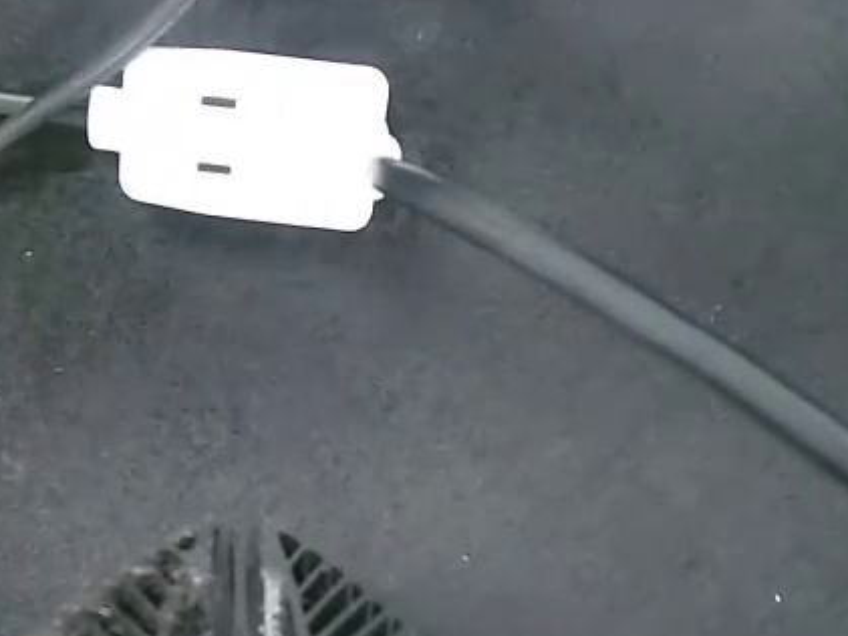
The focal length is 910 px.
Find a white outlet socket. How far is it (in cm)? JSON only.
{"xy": [244, 135], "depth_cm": 16.7}
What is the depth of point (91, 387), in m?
0.206
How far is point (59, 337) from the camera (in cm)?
20.2
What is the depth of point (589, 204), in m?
0.188
